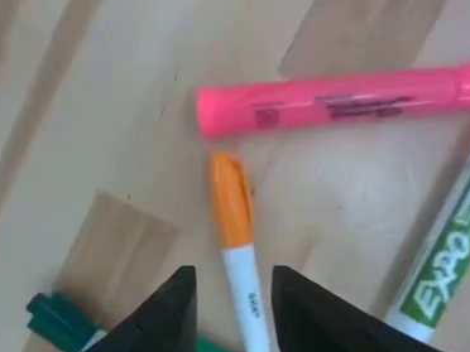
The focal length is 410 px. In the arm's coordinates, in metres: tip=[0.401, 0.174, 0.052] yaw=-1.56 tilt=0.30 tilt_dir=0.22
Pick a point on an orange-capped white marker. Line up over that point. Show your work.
Orange-capped white marker: pixel (240, 276)
Where the gripper would land: (230, 248)
Gap right in the image ≈ 0.004 m
Gap up in the image ≈ -0.011 m
Image right, in the arm's axes = (cos(yaw), sin(yaw)) = (cos(-1.56), sin(-1.56)) = (0.011, -1.000)
Image up, in the arm's axes = (-sin(yaw), cos(yaw)) = (1.000, 0.011)
Move = gap right × image right + gap up × image up = 0.004 × (0.011, -1.000) + (-0.011) × (1.000, 0.011) = (-0.011, -0.004) m
Target = tip + move = (0.401, 0.174) + (-0.011, -0.004) = (0.390, 0.170) m
Length of the move = √((-0.011)² + (-0.004)²) = 0.012 m
Already lined up (within 0.02 m)? 0.012 < 0.02, so yes
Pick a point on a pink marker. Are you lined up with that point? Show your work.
Pink marker: pixel (364, 96)
Where the gripper would land: (230, 248)
Gap right in the image ≈ 0.047 m
Gap up in the image ≈ 0.057 m
Image right, in the arm's axes = (cos(yaw), sin(yaw)) = (cos(-1.56), sin(-1.56)) = (0.011, -1.000)
Image up, in the arm's axes = (-sin(yaw), cos(yaw)) = (1.000, 0.011)
Move = gap right × image right + gap up × image up = 0.047 × (0.011, -1.000) + 0.057 × (1.000, 0.011) = (0.058, -0.046) m
Target = tip + move = (0.401, 0.174) + (0.058, -0.046) = (0.459, 0.128) m
Length of the move = √(0.058² + (-0.046)²) = 0.074 m
Lined up (within 0.02 m)? 0.074 ≥ 0.02, so no
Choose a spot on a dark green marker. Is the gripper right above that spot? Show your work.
Dark green marker: pixel (61, 321)
Where the gripper would land: (230, 248)
Gap right in the image ≈ -0.065 m
Gap up in the image ≈ -0.028 m
Image right, in the arm's axes = (cos(yaw), sin(yaw)) = (cos(-1.56), sin(-1.56)) = (0.011, -1.000)
Image up, in the arm's axes = (-sin(yaw), cos(yaw)) = (1.000, 0.011)
Move = gap right × image right + gap up × image up = -0.065 × (0.011, -1.000) + (-0.028) × (1.000, 0.011) = (-0.029, 0.065) m
Target = tip + move = (0.401, 0.174) + (-0.029, 0.065) = (0.372, 0.239) m
Length of the move = √((-0.029)² + 0.065²) = 0.071 m
Lined up (within 0.02 m)? 0.071 ≥ 0.02, so no
